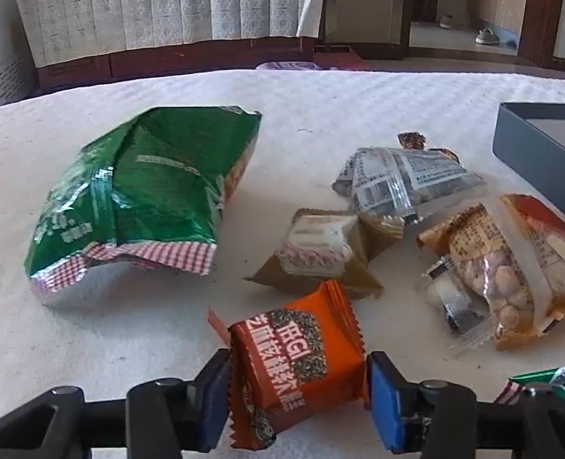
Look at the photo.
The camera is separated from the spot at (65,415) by 8.2 cm.
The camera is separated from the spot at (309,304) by 15.3 cm.
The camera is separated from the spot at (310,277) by 20.6 cm.
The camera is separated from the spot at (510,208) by 19.8 cm.
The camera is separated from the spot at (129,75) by 180.9 cm.
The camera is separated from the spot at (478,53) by 260.0 cm.
